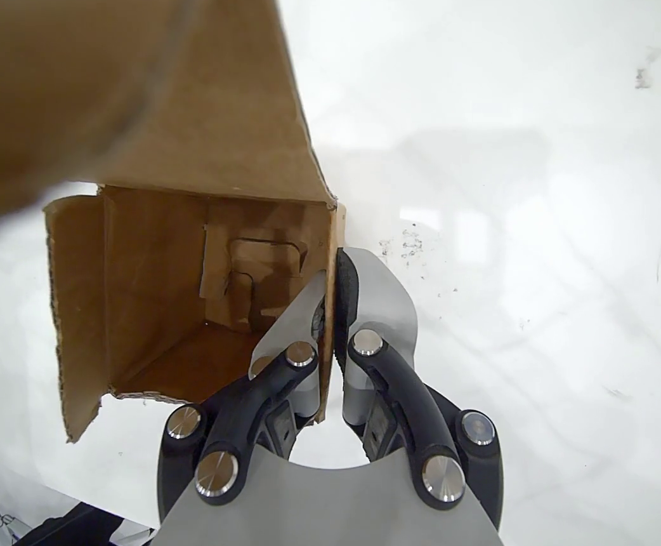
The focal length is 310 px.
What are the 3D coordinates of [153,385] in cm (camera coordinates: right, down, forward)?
(-8.4, 5.3, 14.5)

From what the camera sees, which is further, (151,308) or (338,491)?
(151,308)

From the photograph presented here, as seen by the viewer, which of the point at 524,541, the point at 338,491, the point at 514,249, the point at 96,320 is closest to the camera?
the point at 338,491

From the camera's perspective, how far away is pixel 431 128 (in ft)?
0.499

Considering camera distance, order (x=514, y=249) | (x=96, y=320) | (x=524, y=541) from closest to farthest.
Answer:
(x=96, y=320), (x=514, y=249), (x=524, y=541)

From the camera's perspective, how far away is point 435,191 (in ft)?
0.518

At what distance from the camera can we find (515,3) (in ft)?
0.423

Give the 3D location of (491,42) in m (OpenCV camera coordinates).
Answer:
(0.077, -0.112, 0.136)

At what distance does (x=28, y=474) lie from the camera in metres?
0.327

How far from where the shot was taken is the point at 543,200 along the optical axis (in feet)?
0.472

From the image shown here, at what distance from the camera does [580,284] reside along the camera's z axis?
147mm

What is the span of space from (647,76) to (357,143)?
0.143 m

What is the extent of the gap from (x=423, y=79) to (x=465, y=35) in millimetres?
28

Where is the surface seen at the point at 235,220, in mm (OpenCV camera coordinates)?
(-59, -31, 183)

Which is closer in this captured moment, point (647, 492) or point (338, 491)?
point (338, 491)

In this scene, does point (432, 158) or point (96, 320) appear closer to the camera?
point (96, 320)

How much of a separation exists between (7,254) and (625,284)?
1.458ft

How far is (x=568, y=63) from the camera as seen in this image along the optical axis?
12.8 centimetres

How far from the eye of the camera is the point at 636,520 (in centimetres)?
15.9

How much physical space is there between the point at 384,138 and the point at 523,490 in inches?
8.86

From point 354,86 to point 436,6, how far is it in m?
0.055

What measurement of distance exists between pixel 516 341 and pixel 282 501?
0.503ft

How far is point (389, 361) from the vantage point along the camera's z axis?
2.99 inches
